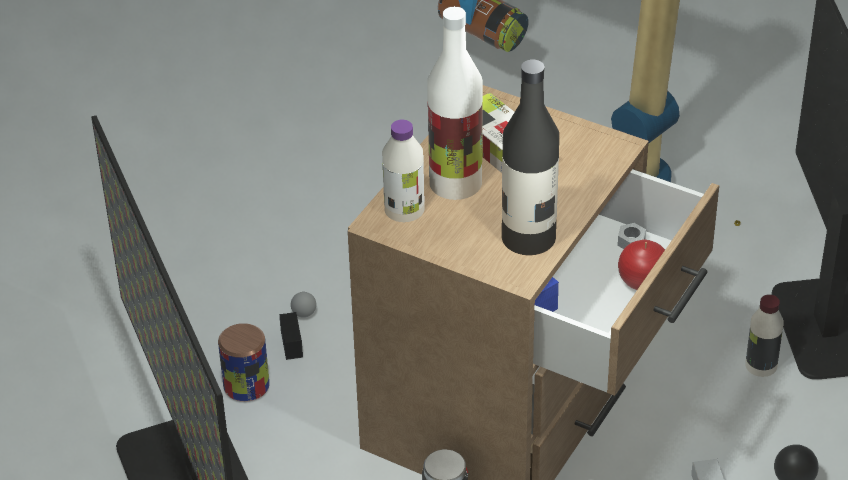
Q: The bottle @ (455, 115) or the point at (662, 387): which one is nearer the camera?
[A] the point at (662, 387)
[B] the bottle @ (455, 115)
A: [B]
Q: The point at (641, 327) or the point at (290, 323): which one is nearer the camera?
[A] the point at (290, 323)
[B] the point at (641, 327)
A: [B]
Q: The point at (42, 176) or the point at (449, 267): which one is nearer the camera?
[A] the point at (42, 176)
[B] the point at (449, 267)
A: [B]
